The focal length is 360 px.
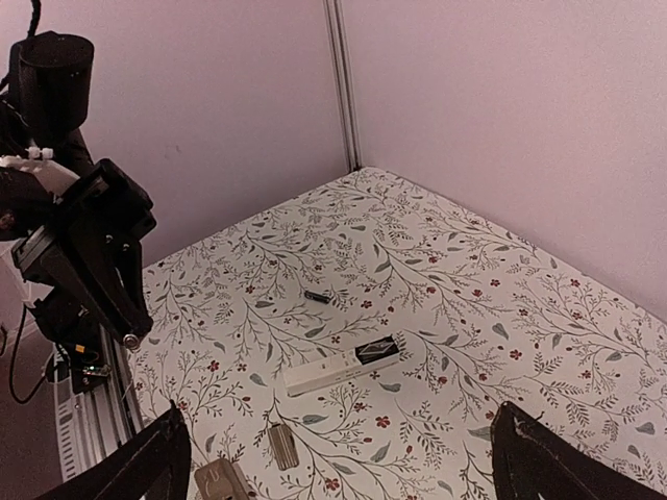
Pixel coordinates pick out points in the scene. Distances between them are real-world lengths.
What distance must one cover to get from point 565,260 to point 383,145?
20.26 inches

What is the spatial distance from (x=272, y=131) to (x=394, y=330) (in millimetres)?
560

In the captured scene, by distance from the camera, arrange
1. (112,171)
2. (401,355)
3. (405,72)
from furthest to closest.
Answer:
(405,72), (401,355), (112,171)

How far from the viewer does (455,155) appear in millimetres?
681

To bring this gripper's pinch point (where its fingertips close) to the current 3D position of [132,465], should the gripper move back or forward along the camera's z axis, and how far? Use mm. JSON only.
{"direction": "back", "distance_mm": 31}

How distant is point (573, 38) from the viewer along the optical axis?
370mm

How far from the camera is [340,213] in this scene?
76.4 cm

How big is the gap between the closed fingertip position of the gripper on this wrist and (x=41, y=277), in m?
0.210

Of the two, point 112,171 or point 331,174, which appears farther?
point 331,174

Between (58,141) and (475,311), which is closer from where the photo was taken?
(58,141)

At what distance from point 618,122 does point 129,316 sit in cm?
60.2

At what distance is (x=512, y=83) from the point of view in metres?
0.499

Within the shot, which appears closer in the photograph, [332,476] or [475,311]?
[332,476]

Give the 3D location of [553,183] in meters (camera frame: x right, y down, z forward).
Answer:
(0.371, -0.108, 0.518)

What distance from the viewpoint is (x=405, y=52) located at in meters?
0.650

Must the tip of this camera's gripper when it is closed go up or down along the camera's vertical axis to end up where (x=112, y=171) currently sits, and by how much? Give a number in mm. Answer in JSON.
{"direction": "up", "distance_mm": 100}

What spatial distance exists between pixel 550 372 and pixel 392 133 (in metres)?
0.626

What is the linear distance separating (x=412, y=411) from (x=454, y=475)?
9.6 centimetres

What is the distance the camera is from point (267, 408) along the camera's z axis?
418 millimetres

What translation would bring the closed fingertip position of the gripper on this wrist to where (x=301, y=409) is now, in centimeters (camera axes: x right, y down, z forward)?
(-4.3, 15.0, 31.8)

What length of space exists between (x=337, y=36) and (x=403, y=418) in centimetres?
82.0

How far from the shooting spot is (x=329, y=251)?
0.662 metres

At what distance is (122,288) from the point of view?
186 millimetres

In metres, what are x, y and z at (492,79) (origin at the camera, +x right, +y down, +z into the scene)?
(0.271, -0.289, 0.525)

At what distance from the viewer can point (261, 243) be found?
28.13 inches

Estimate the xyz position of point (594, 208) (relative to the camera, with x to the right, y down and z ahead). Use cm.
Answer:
(42.0, -6.3, 46.8)

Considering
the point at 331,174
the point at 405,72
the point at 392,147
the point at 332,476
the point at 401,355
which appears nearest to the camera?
the point at 332,476
